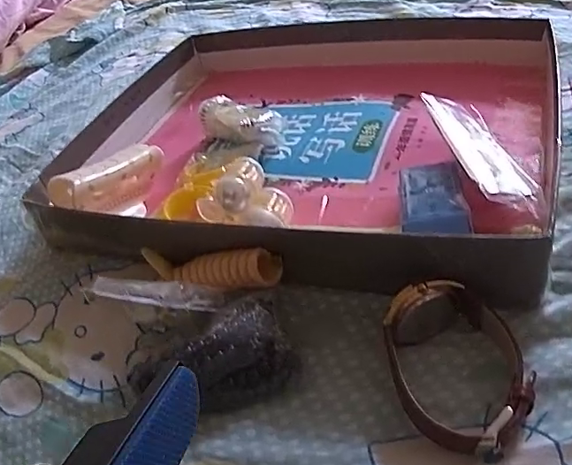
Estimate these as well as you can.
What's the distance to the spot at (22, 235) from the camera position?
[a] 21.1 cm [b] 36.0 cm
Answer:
b
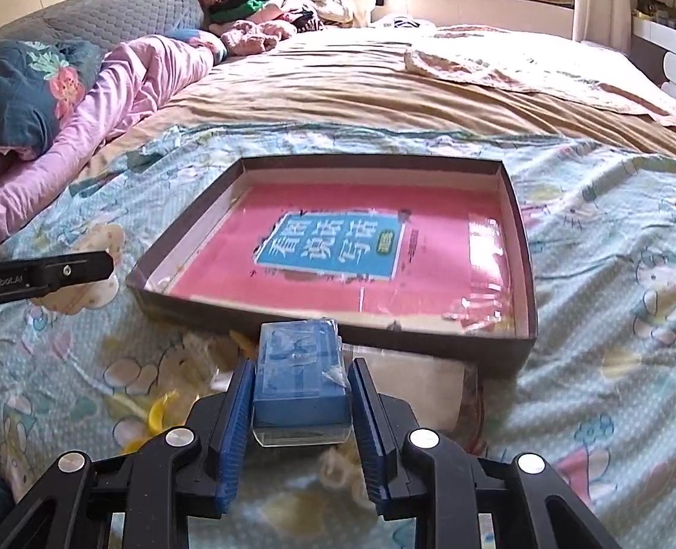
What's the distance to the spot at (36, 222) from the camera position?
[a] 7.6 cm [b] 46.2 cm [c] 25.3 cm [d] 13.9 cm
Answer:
b
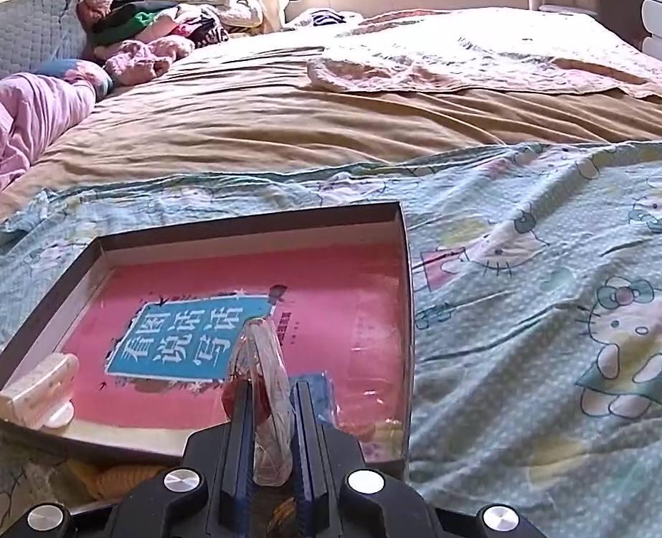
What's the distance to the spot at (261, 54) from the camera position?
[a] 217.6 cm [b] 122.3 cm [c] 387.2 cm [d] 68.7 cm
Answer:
b
